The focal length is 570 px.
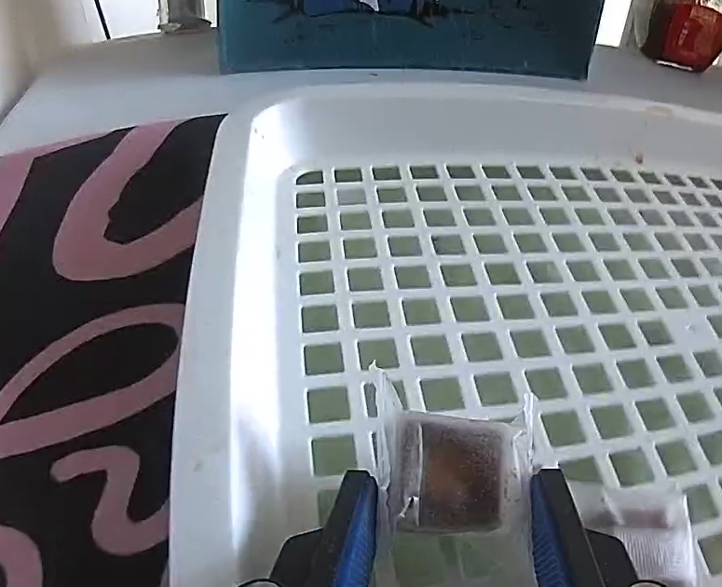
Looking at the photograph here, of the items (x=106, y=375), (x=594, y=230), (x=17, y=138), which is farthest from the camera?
(x=17, y=138)

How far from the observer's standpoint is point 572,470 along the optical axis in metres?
0.137

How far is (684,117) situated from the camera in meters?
0.246

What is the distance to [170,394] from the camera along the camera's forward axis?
16.6cm

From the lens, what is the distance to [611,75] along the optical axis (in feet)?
1.246

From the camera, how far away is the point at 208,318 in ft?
0.460

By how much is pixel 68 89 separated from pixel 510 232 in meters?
0.308

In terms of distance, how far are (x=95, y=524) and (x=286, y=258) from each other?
0.105m

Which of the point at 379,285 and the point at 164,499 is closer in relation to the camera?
the point at 164,499

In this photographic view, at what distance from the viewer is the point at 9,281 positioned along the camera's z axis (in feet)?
0.653

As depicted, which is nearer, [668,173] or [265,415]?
[265,415]

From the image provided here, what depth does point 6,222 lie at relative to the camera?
0.739 ft

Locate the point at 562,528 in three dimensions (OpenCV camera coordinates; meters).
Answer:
(0.034, 0.040, 0.087)

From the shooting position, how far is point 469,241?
203mm

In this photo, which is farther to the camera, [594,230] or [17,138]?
[17,138]

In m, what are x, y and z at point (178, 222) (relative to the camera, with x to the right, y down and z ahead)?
(-0.074, -0.029, 0.223)

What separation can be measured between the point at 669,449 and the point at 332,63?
0.304 m

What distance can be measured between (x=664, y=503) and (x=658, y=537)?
0.051ft

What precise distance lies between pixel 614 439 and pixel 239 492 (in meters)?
0.101

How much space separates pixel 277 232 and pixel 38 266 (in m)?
0.101

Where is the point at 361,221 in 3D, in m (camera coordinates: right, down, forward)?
(0.000, -0.026, 0.209)

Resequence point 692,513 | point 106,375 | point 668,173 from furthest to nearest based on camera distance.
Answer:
point 668,173 → point 106,375 → point 692,513

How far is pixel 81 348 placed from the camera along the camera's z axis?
17.7cm
